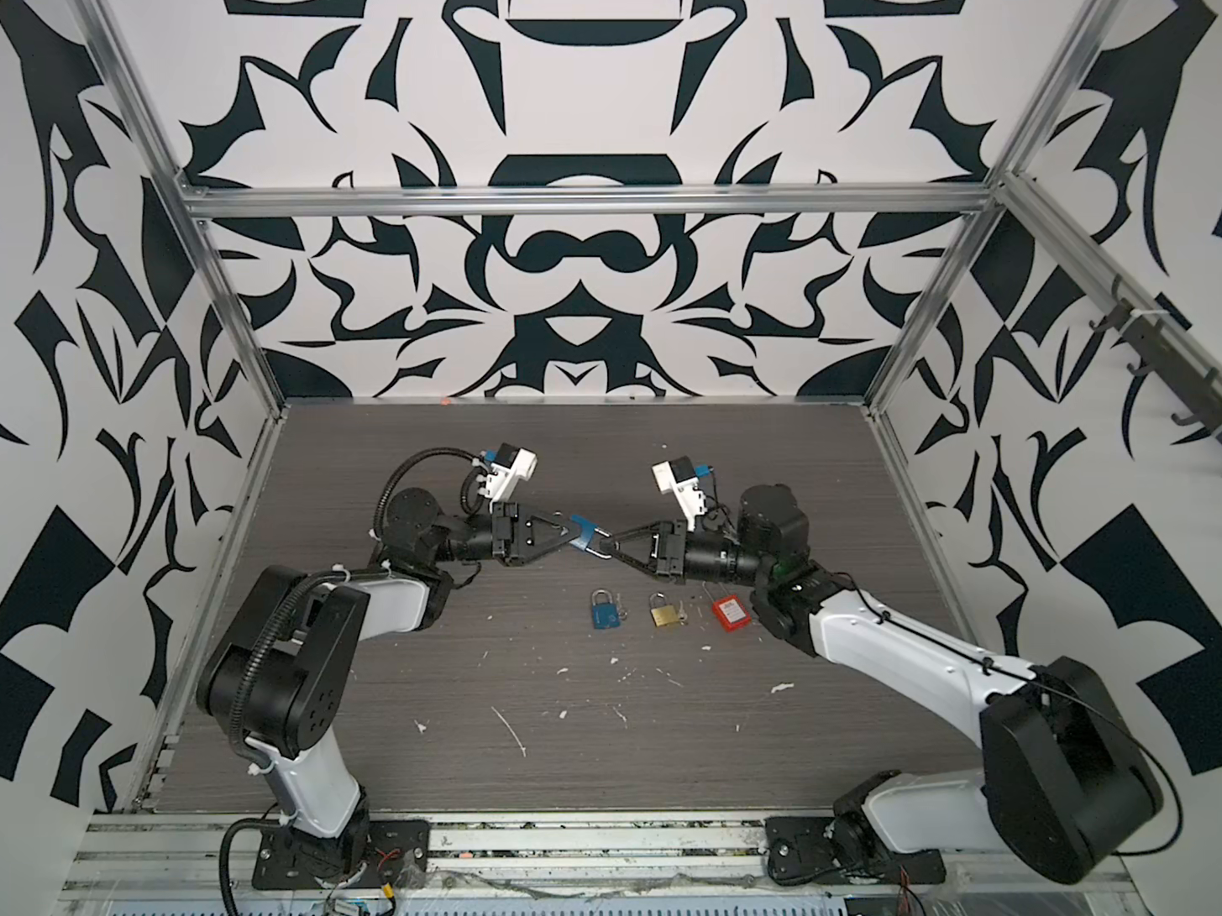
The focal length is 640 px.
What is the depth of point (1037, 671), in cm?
47.4
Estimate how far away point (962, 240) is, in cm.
100.3
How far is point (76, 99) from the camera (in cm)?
76.7
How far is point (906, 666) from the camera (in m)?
0.53
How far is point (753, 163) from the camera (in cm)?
93.3
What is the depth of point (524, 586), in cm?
97.6
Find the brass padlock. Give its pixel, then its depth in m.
(663, 613), 0.964 m
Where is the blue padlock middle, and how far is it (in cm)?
(606, 615), 95.0 cm
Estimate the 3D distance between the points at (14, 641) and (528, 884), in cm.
61.9
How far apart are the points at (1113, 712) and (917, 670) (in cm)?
12.1
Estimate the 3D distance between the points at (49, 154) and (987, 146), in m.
1.22
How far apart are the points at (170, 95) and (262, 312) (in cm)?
35.3
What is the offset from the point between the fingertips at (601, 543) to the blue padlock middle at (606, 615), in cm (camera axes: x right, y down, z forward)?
2.3, 12.8, 18.5
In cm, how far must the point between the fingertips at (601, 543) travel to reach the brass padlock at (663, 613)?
26.0
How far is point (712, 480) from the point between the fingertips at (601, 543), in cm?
15.1
